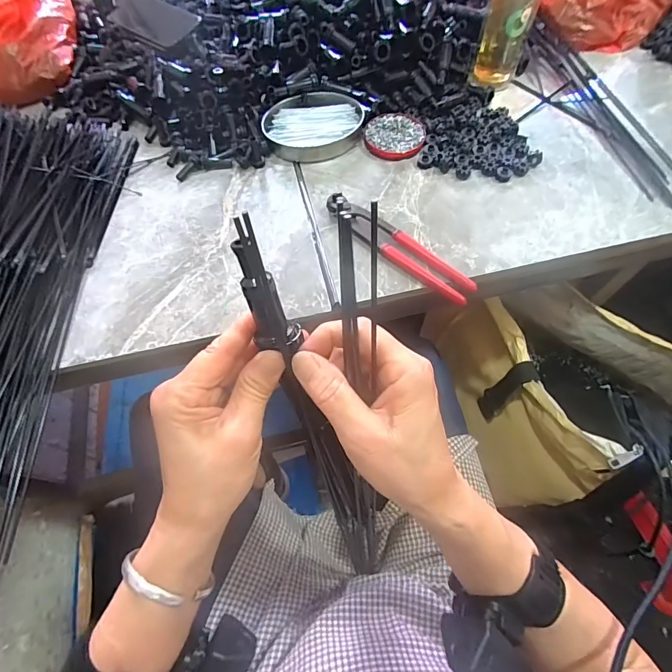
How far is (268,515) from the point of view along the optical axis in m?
0.512

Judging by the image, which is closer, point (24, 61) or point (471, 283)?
point (471, 283)

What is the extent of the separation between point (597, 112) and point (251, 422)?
0.609 m

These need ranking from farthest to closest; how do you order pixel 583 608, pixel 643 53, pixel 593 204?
pixel 643 53 → pixel 593 204 → pixel 583 608

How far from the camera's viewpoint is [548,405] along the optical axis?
1.683ft

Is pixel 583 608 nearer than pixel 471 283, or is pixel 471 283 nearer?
pixel 583 608

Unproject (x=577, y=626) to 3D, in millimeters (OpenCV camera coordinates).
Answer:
(161, 194, 262)

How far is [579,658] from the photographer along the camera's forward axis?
0.839 ft

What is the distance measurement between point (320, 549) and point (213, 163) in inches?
21.00

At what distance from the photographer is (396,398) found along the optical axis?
0.223 meters

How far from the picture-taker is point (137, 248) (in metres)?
0.463

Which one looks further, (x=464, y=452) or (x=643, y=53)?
(x=643, y=53)

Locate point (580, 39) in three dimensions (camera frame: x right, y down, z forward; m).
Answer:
(0.372, -0.451, 0.597)

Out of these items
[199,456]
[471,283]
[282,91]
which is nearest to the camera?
[199,456]

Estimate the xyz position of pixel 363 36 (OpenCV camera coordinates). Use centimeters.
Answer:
(3.8, -41.5, 54.5)

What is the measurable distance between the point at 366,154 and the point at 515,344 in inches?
13.68

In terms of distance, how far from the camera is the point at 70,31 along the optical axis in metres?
0.607

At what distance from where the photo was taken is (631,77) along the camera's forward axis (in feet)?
1.896

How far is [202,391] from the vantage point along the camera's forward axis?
226 millimetres

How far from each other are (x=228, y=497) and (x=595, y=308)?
565 millimetres

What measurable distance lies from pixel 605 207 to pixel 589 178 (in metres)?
0.049

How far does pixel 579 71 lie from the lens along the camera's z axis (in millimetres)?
551

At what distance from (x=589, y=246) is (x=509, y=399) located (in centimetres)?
26.0
